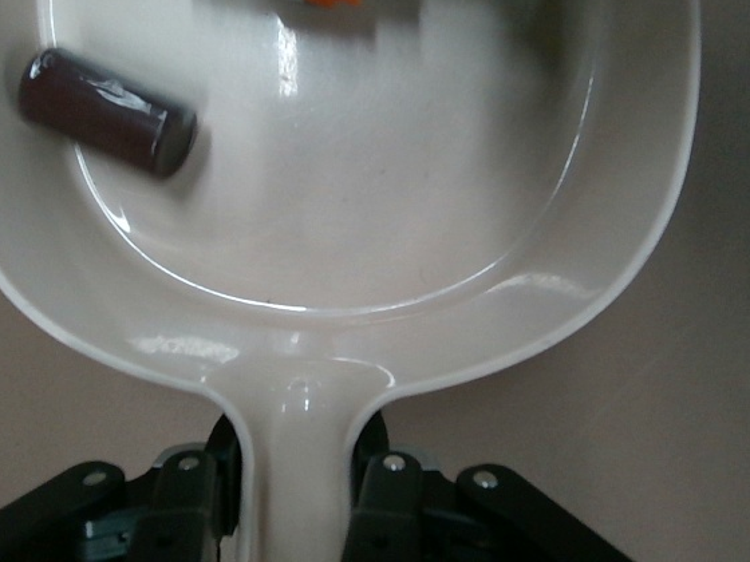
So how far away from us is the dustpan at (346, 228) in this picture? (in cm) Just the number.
20.0
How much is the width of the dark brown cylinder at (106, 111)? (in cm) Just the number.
2.9
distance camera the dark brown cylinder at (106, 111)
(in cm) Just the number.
18.3
